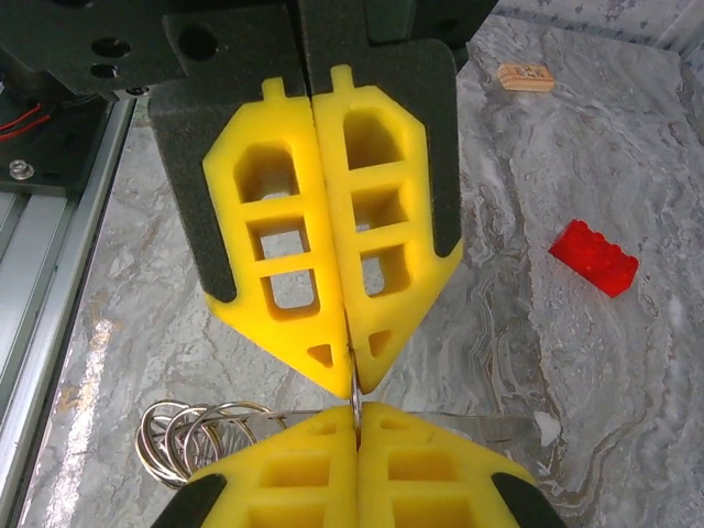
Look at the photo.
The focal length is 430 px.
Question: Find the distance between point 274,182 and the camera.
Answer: 3.6 in

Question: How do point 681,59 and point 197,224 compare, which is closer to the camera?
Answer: point 197,224

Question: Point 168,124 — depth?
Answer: 2.8 in

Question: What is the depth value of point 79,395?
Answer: 9.0 in

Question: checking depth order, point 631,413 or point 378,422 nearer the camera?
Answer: point 378,422

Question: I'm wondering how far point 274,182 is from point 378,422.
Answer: 2.1 in

